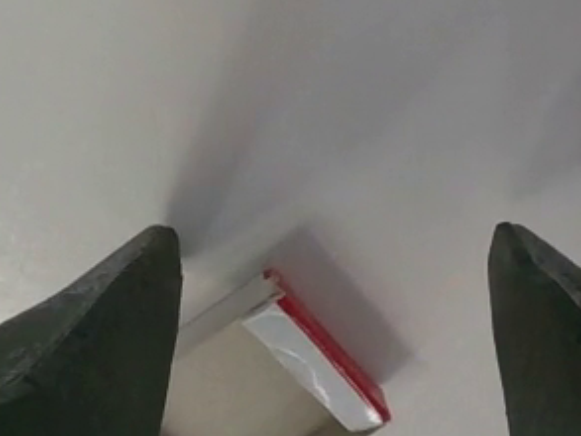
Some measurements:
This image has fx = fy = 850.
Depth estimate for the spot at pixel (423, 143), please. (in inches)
I'd estimate 5.9 in.
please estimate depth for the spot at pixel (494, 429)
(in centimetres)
Depth: 18.4 cm.
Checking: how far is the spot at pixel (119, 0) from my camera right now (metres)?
Roughly 0.133 m from the viewpoint.
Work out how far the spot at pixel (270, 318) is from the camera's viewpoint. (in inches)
Close to 6.3 in.
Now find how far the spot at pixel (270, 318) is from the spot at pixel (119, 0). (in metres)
It's about 0.064 m.
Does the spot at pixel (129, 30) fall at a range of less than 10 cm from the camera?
No
